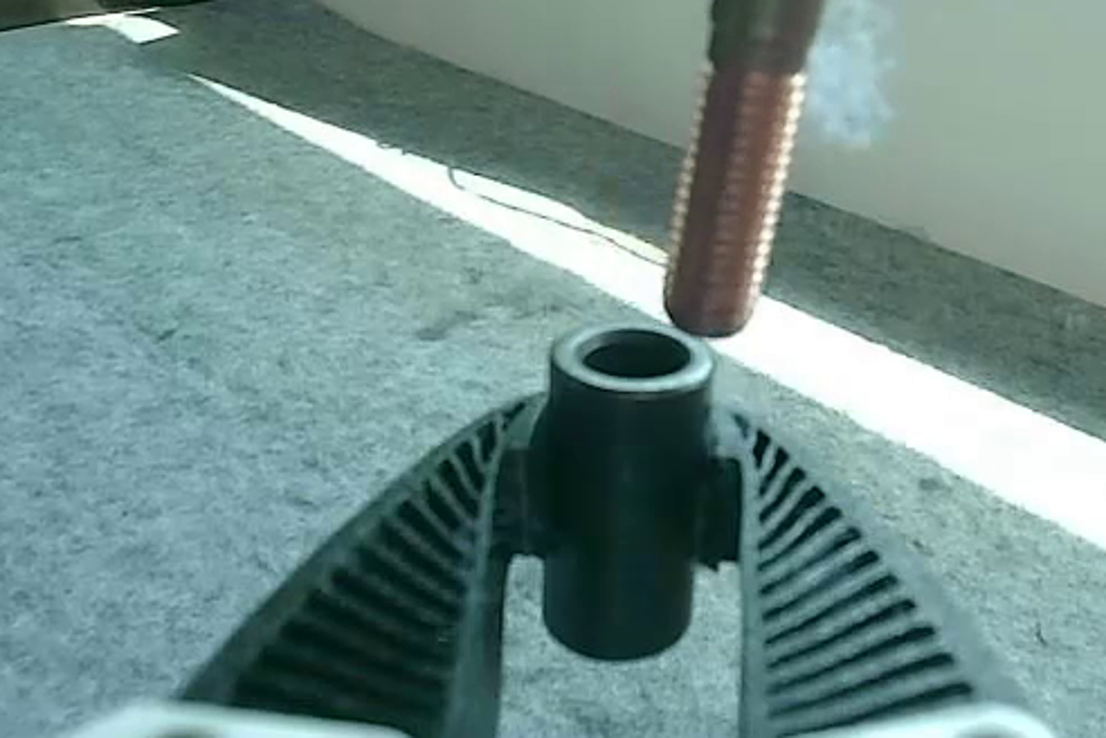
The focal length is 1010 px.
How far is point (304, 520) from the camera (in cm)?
30.1
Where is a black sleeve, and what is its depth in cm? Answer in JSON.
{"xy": [621, 498], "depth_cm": 11.3}
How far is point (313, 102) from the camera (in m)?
0.588
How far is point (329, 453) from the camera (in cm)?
32.7
